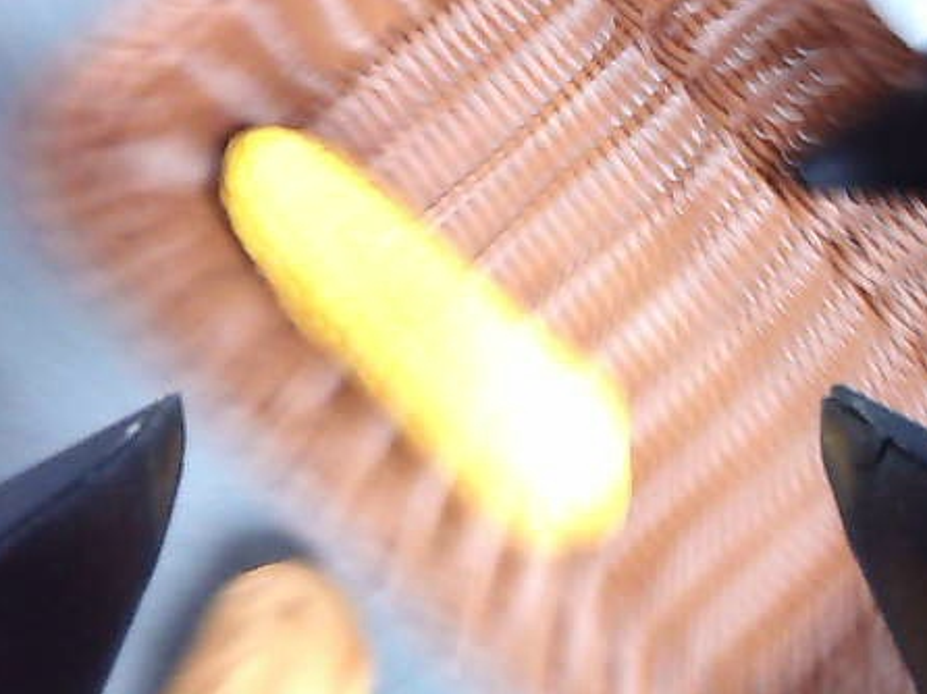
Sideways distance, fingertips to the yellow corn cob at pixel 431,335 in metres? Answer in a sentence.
I need to move sideways to line up with the yellow corn cob at pixel 431,335, and the move is 0.022 m left.
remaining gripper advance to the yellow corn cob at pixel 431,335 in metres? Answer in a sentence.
The forward offset of the yellow corn cob at pixel 431,335 from the gripper's fingertips along the gripper's pointing direction is 0.138 m.
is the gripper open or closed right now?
open
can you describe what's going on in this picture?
a bright yellow, elongated thing that looks like a corn cob lies on a brown, ridged surface, between two dark gripper tips. a rounded tan object pokes in at the bottom, over a pale blue-grey background. the picture is blurry and the yellow thing is overexposed at one end.
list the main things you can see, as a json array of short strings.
["yellow elongated object", "brown ridged surface", "rounded tan object", "dark gripper tips", "pale blue-grey background"]
